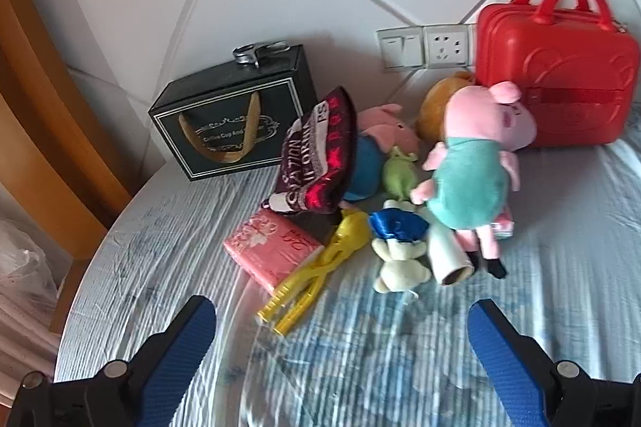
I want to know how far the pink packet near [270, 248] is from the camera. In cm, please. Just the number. 40.8
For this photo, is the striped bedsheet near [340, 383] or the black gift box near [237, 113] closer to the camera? striped bedsheet
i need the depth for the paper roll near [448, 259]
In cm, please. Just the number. 36.4
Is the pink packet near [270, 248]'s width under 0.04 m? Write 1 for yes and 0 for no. 0
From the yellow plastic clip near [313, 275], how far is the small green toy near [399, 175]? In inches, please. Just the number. 6.8
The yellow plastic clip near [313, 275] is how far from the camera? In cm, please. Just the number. 40.1
